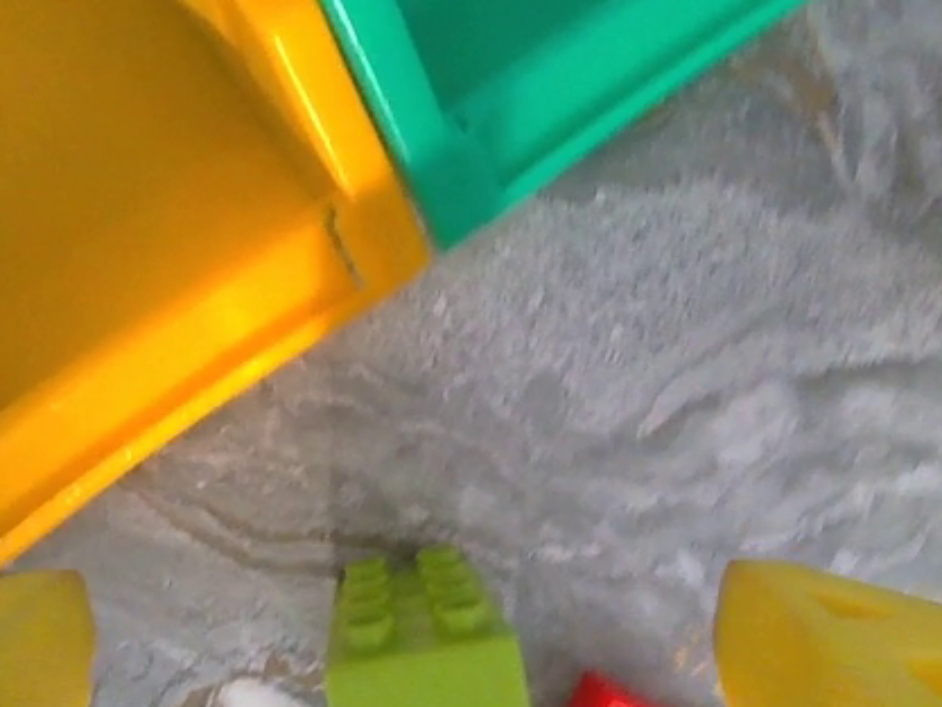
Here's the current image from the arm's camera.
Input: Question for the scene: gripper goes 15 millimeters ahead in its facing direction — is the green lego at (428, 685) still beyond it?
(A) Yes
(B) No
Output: A
